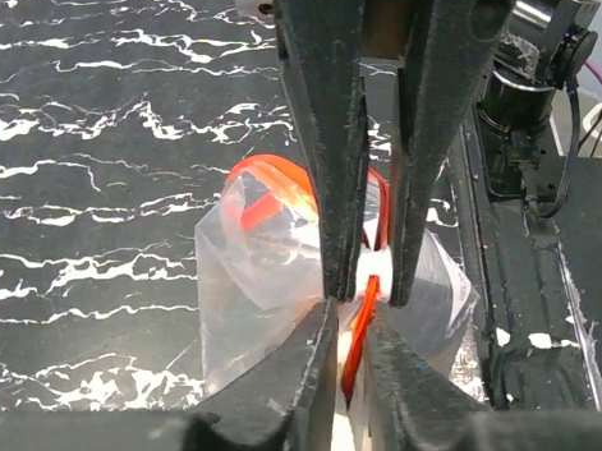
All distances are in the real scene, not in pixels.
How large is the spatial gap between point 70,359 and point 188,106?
0.861 ft

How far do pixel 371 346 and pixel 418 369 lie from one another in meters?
0.016

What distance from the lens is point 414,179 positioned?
0.130m

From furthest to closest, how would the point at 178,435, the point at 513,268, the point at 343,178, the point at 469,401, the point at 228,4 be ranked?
1. the point at 228,4
2. the point at 513,268
3. the point at 343,178
4. the point at 469,401
5. the point at 178,435

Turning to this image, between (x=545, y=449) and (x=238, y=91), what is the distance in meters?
0.558

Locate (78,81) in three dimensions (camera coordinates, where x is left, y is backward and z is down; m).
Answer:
(0.222, -0.589, -0.145)

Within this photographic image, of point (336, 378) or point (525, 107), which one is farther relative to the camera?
point (525, 107)

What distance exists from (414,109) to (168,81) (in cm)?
49.8

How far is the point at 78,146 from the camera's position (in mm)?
536

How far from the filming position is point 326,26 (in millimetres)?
112

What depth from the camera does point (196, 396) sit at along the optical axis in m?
0.391

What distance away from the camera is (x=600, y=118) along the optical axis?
503mm

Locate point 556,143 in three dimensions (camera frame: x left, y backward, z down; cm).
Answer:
(-23.7, -49.3, -7.6)

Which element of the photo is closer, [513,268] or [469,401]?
[469,401]

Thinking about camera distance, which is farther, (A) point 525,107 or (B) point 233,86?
(B) point 233,86

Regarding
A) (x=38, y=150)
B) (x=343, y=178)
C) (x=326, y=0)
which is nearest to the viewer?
(x=326, y=0)

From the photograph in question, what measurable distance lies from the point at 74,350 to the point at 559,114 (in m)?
0.466

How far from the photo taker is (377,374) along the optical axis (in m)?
0.095

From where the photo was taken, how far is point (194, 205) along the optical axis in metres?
0.487

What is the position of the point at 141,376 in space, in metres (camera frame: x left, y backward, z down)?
(0.113, -0.403, 0.108)

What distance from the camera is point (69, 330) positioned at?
0.429m

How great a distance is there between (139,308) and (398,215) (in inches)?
13.35

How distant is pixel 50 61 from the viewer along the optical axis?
60.8 cm
